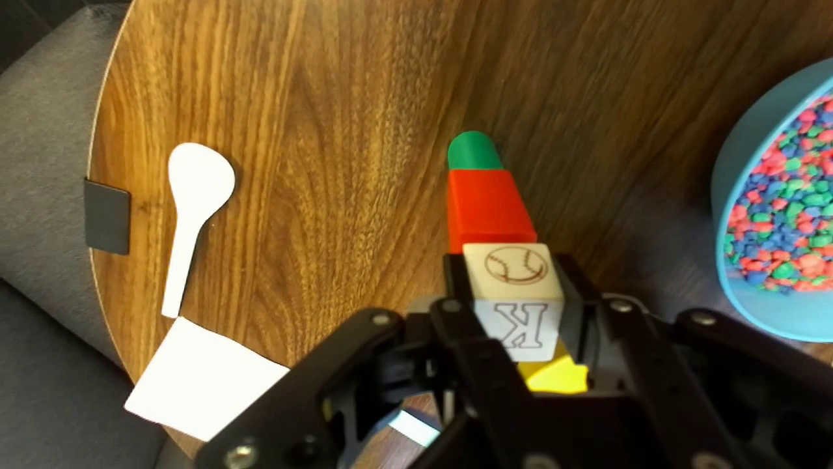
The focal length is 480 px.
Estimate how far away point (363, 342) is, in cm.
10.9
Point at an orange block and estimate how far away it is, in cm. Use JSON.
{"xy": [487, 210], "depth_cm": 19.4}
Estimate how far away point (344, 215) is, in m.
0.307
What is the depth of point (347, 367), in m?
0.101
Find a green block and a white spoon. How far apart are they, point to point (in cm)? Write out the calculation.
Green block: at (472, 154), depth: about 25.4 cm
White spoon: at (200, 173), depth: about 28.3 cm
Offset across the image: about 15.8 cm
Depth offset = 28.3 - 25.4 = 2.9 cm
Distance = sqrt(offset across the image^2 + depth offset^2) = sqrt(15.8^2 + 2.9^2) = 16.1 cm
